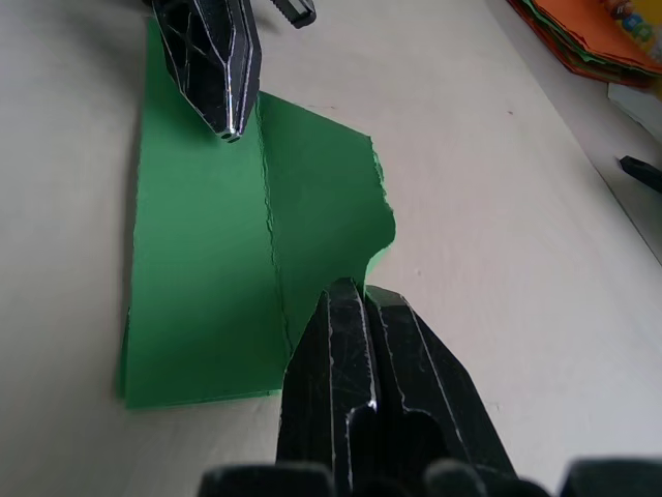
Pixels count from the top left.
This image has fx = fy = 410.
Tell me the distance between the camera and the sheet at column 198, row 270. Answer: That's 110 mm.
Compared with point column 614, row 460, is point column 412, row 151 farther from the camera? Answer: Yes.
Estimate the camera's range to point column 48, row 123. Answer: Approximately 111 mm.
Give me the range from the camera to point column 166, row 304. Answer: Estimated at 101 mm.
